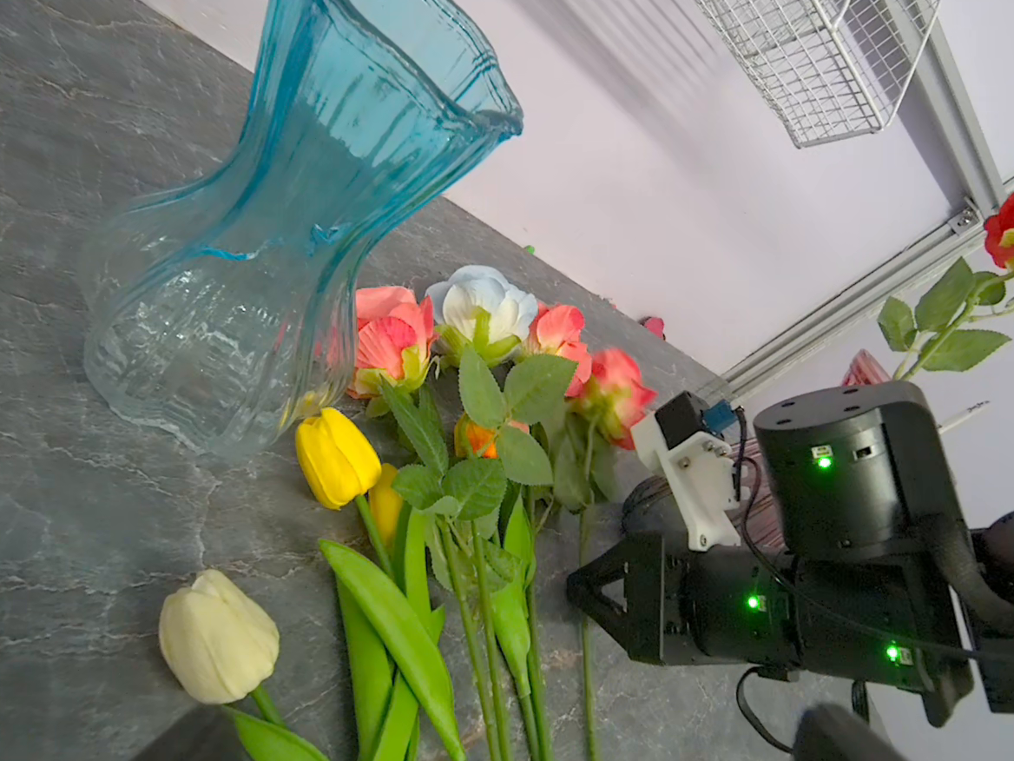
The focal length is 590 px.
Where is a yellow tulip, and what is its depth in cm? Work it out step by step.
Position in the image: (334, 449)
Edges: (304, 475), (363, 437)
Size in the image = sqrt((363 - 304)^2 + (475 - 437)^2) = 70 px
Real size: about 3.2 cm
Depth = focal length * real size / size in the image = 590 * 3.2 / 70 = 27.0 cm
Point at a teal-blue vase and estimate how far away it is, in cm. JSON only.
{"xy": [218, 272], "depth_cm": 21.3}
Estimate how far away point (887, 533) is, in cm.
23.5
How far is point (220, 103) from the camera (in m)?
0.41
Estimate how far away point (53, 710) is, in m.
0.19
